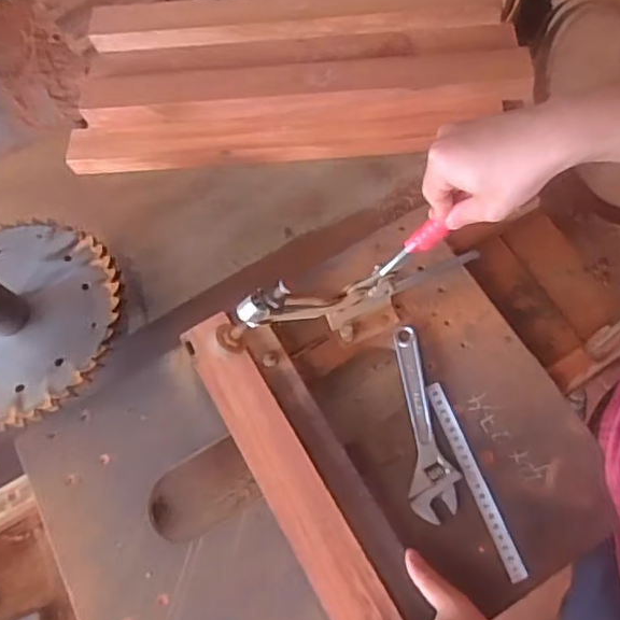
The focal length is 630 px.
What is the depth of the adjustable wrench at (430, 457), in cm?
64.0
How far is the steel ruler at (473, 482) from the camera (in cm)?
62.0
